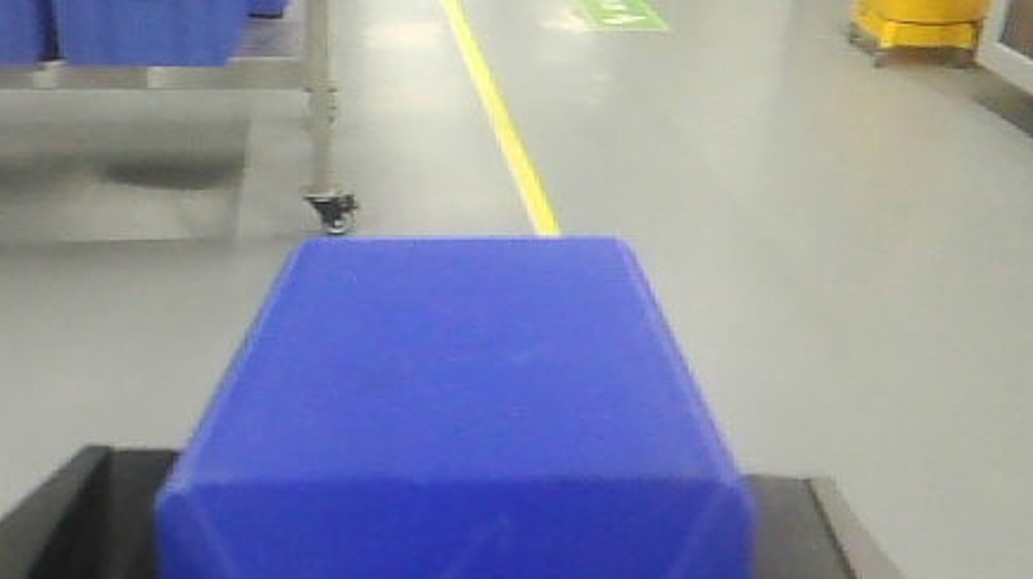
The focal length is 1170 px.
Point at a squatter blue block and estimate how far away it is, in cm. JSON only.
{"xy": [459, 508], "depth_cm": 8.3}
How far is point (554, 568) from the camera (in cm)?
8.0
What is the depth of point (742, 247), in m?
2.553
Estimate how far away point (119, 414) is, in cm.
193.4
